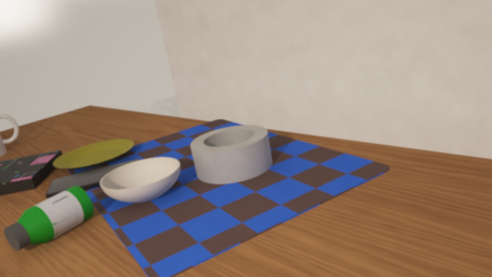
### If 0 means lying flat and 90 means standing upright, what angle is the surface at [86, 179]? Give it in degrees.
0

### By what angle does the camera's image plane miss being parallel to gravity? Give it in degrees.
17

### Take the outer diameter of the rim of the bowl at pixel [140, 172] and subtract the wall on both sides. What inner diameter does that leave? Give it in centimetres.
10.7

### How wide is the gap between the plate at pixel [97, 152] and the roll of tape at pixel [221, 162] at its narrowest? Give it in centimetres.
17.5

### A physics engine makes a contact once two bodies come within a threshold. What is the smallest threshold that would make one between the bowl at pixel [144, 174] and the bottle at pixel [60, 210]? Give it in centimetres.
2.2

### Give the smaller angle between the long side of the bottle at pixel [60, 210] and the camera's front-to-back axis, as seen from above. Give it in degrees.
38

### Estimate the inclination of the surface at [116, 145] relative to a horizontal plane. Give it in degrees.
23

